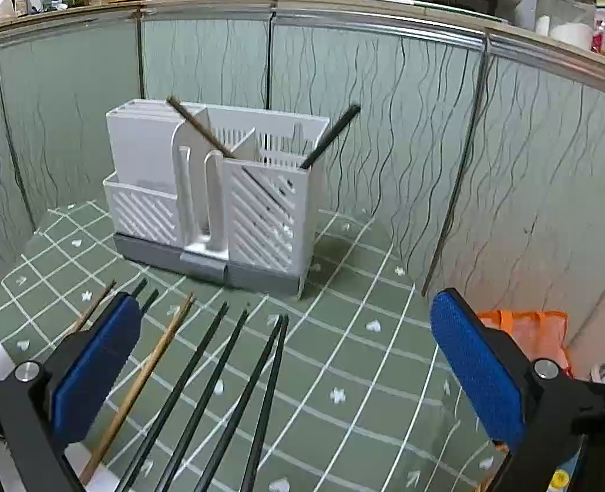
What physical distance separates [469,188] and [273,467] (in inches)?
23.78

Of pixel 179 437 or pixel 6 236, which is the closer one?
pixel 179 437

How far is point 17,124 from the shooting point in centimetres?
62.7

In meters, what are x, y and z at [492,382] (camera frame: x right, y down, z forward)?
(0.047, 0.035, 0.076)

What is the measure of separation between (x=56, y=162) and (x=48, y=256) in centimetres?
53.3

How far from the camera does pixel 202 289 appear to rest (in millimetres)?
404

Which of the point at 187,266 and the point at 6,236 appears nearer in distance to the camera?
the point at 187,266

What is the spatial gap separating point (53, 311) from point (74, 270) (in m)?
0.074

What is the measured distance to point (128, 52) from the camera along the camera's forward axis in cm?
83.6

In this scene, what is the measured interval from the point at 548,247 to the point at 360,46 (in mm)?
561

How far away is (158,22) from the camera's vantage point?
0.786m

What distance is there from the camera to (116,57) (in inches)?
31.85

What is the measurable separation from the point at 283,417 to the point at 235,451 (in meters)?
0.052

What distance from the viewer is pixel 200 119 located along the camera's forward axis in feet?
1.162

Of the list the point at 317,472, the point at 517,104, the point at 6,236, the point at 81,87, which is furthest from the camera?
the point at 81,87

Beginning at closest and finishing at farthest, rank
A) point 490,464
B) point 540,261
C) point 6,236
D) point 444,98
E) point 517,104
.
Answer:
1. point 490,464
2. point 517,104
3. point 444,98
4. point 540,261
5. point 6,236

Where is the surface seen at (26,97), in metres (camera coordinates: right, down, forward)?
(-0.656, -0.330, 0.618)

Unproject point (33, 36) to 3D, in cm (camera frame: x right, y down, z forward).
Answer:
(-62.7, -46.3, 55.8)

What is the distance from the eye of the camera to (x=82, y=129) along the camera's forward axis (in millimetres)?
811

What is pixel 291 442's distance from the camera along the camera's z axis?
0.892 ft

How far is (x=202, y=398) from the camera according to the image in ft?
0.960

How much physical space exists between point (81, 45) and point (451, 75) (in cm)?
87.6

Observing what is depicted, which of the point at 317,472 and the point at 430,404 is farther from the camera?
the point at 430,404
